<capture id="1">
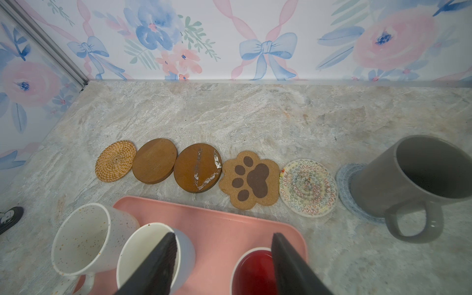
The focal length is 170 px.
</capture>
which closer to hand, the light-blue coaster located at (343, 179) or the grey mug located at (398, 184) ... The grey mug
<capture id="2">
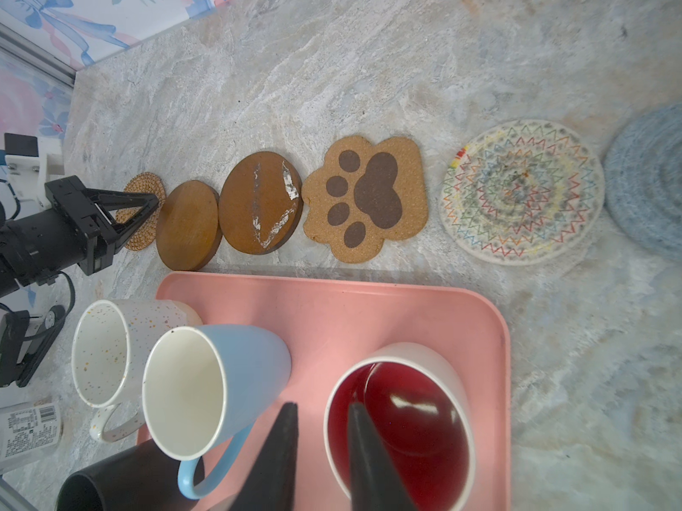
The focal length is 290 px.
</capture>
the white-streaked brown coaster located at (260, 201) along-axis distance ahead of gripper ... 25.2 centimeters
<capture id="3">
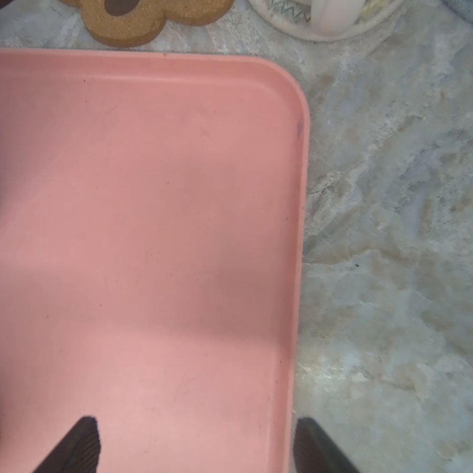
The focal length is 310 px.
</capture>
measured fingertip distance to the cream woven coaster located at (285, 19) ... 20.4 centimeters
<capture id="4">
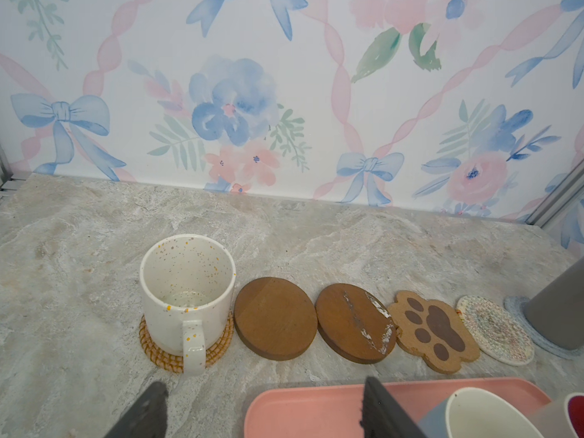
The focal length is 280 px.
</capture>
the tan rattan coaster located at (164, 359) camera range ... 29.8 centimeters
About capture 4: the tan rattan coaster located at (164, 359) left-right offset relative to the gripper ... Left by 10.2 centimeters
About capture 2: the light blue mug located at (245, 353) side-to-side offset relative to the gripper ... Left by 6.3 centimeters
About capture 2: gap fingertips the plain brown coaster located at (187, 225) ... 33.4 centimeters
